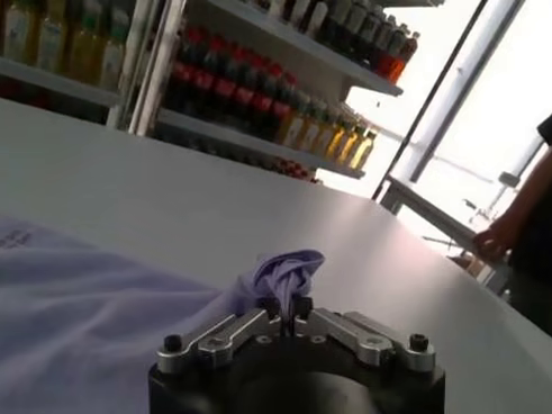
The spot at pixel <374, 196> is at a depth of 59 in.
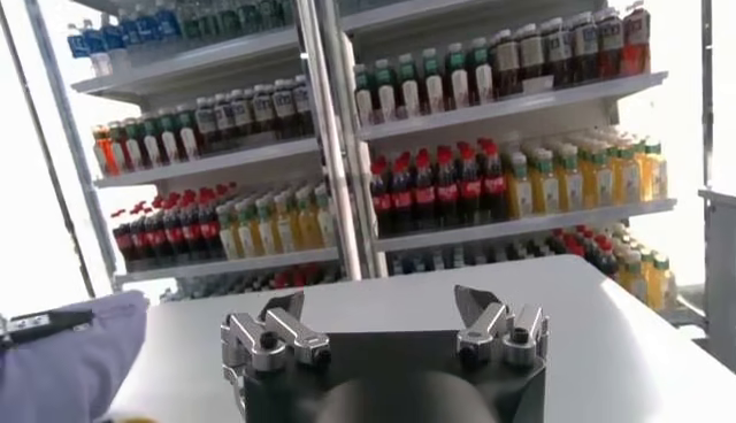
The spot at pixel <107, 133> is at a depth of 53 in.
